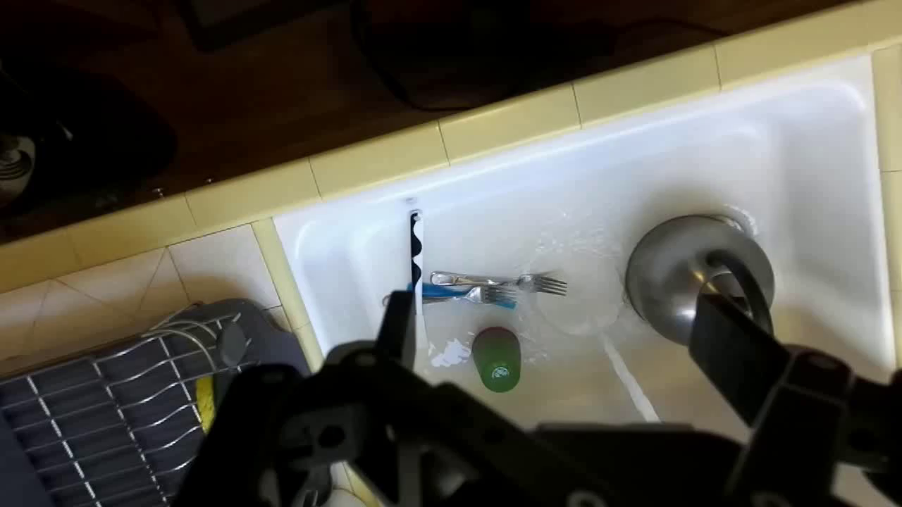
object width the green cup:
7.6 centimeters.
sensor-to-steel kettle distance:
74.3 centimeters.
